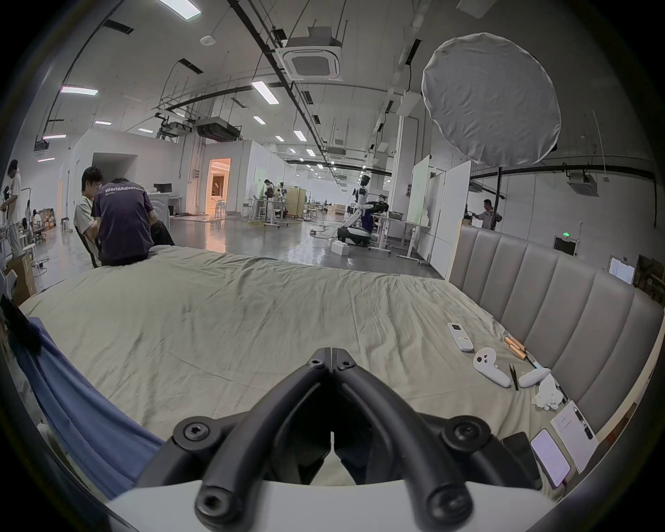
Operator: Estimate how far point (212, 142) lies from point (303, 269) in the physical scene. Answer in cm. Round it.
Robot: 797 cm
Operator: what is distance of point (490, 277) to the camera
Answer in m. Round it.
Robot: 0.67 m
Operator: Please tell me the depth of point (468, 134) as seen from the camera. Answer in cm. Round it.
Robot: 80 cm
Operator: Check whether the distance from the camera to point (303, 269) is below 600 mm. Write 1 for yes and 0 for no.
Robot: 0
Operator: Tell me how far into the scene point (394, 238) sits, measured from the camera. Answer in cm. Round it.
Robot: 519 cm
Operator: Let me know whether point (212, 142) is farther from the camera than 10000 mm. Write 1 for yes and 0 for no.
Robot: 0
